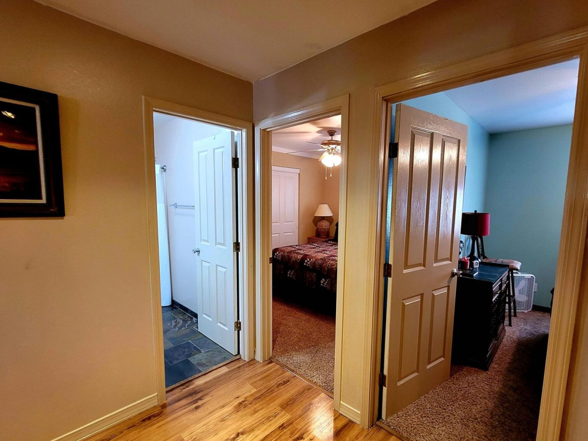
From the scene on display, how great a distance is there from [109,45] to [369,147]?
1.60m

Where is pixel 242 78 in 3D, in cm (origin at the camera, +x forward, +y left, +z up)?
(236, 40, 111)

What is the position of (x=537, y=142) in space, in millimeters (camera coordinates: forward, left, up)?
(3782, -3262, 1030)

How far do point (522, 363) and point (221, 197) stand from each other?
3.13 metres

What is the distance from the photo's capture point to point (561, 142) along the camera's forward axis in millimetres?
3606

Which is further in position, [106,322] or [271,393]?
[271,393]

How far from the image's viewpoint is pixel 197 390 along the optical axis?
218 centimetres

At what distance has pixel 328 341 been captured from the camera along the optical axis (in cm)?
295

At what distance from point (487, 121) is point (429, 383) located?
3137 mm

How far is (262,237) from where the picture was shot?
2.46 metres

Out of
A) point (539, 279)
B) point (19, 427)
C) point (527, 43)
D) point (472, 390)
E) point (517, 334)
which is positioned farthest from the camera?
point (539, 279)

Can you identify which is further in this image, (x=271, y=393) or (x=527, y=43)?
(x=271, y=393)

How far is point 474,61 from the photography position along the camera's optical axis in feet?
4.23

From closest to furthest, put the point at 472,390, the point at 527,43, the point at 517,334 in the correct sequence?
the point at 527,43 → the point at 472,390 → the point at 517,334

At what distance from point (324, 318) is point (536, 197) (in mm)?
3289

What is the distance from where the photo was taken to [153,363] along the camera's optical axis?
199 cm

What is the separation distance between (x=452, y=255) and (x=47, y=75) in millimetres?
2698

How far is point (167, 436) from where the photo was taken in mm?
1746

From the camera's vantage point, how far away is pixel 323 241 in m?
5.73

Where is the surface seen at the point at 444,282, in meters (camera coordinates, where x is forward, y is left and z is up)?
(2.06, -1.11, -0.46)

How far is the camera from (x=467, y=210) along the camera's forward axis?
11.7 feet

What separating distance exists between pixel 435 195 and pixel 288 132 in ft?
8.74
